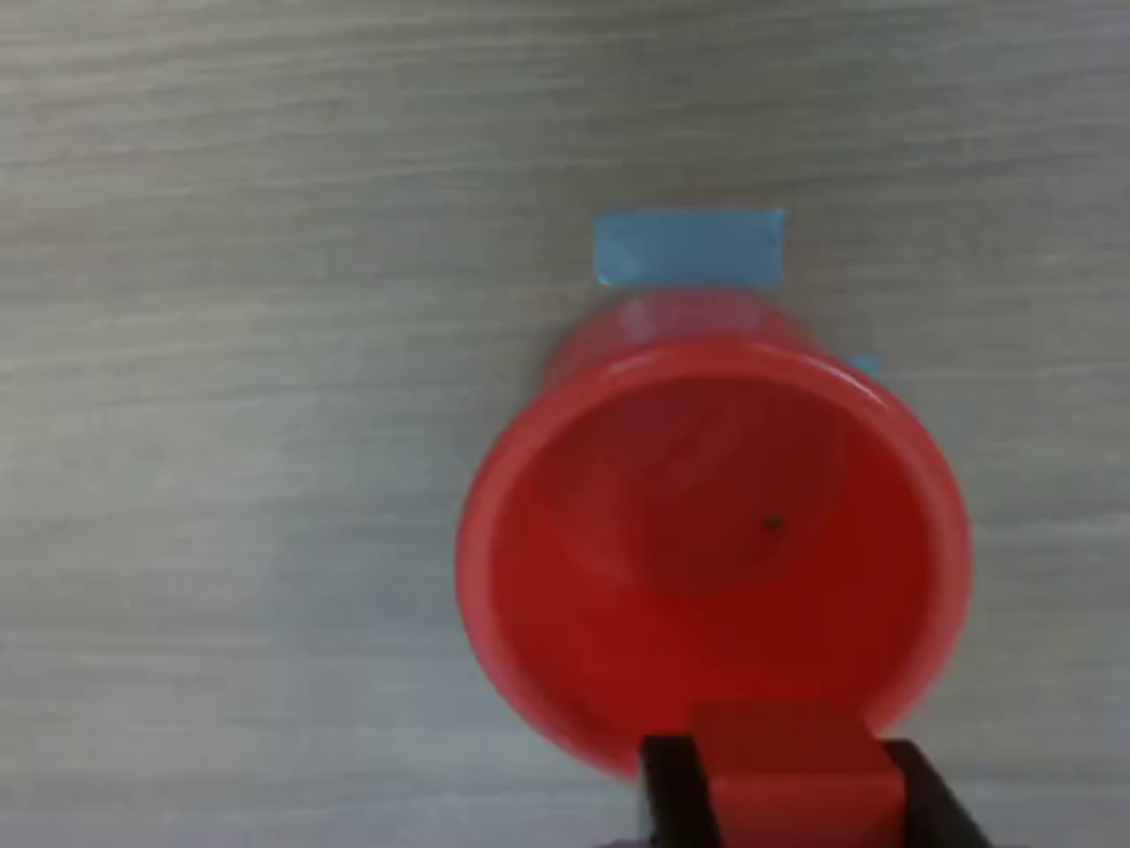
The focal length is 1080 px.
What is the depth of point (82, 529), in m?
0.29
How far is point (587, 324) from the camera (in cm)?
25.9
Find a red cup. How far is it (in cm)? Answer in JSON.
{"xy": [712, 516], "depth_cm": 27.2}
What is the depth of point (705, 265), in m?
0.26
